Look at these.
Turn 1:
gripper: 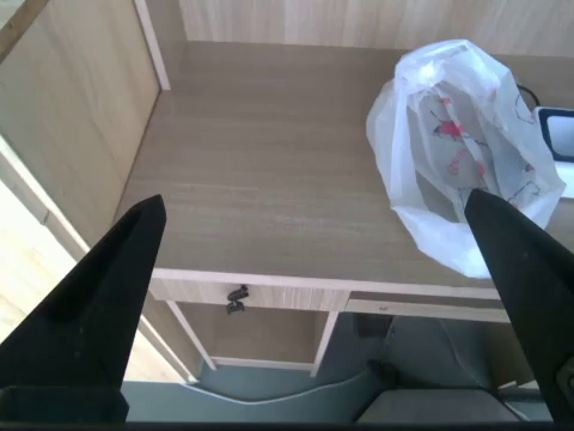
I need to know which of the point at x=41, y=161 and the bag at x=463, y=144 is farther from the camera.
the bag at x=463, y=144
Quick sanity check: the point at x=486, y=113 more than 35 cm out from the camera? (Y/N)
Y
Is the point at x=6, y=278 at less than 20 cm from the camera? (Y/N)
N
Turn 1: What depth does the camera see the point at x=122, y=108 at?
51.1 cm
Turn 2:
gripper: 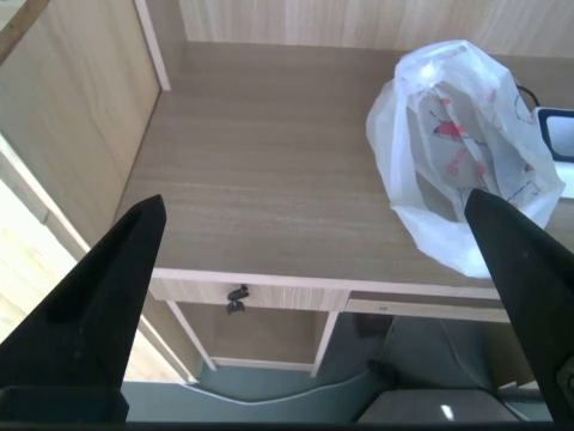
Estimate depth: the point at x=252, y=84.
66.2 cm
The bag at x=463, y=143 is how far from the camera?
58.1 cm
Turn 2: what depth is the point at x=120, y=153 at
51.2 cm
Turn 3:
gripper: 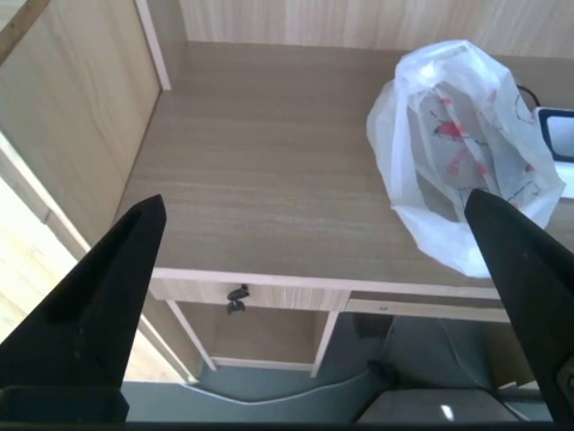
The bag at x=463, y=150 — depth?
57.6 cm
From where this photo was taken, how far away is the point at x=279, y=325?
101.9 cm
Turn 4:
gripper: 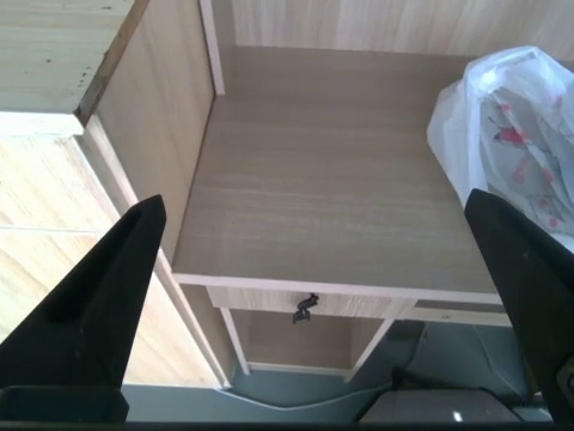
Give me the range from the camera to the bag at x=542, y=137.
58.1 cm
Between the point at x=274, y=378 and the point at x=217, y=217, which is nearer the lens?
the point at x=217, y=217
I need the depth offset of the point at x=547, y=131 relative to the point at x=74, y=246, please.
18.6 cm
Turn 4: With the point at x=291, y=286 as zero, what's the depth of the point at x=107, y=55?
-18.0 cm
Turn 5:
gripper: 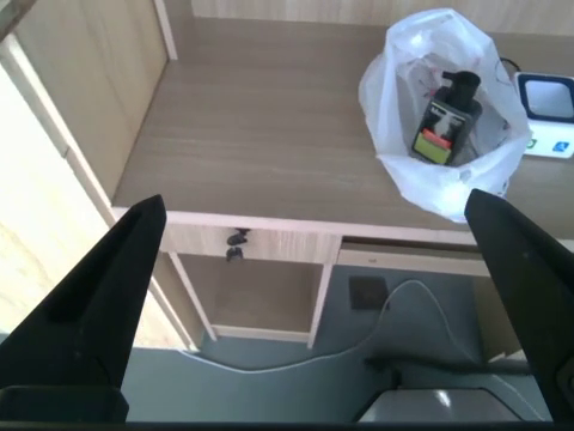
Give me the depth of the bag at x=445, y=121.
51.5 cm
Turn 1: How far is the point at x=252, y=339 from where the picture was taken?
99.6 cm
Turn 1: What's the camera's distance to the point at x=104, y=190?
47.4 cm
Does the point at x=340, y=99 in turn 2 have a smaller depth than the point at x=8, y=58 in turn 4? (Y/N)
N
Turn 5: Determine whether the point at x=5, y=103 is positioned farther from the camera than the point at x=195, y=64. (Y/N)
N
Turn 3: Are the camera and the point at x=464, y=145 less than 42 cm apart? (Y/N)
N
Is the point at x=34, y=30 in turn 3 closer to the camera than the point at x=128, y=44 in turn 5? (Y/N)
Y
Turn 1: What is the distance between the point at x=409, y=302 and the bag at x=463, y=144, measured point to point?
23.6 cm
